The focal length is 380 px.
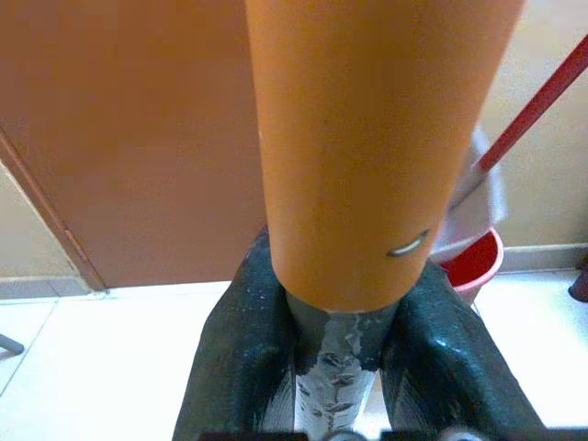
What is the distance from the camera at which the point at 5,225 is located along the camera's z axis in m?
0.913

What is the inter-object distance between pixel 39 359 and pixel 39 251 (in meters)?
0.271

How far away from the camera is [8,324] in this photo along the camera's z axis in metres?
1.005

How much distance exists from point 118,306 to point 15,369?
261mm

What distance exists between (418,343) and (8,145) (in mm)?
970

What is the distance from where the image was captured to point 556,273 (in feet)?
3.249

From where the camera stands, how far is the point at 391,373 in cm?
7.1

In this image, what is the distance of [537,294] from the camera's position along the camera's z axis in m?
0.951

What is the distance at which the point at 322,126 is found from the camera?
0.048 m

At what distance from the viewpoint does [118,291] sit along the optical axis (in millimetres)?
1056

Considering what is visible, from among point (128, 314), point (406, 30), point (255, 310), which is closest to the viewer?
point (406, 30)

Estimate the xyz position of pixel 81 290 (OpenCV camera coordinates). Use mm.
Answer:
(-617, 199, 1055)

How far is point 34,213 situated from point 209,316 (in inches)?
40.64

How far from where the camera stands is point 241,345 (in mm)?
58

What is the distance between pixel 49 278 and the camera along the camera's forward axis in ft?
3.362

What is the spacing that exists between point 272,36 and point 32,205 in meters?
1.030

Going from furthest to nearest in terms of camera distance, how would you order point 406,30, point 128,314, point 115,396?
point 128,314 > point 115,396 > point 406,30

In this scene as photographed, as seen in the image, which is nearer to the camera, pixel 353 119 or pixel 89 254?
pixel 353 119

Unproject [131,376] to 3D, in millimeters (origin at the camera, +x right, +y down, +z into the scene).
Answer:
(-388, 362, 866)

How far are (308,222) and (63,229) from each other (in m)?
1.038

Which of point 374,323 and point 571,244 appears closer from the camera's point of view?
point 374,323

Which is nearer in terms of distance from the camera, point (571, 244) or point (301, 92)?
point (301, 92)

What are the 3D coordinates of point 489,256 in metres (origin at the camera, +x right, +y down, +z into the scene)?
(0.377, 0.072, 0.739)
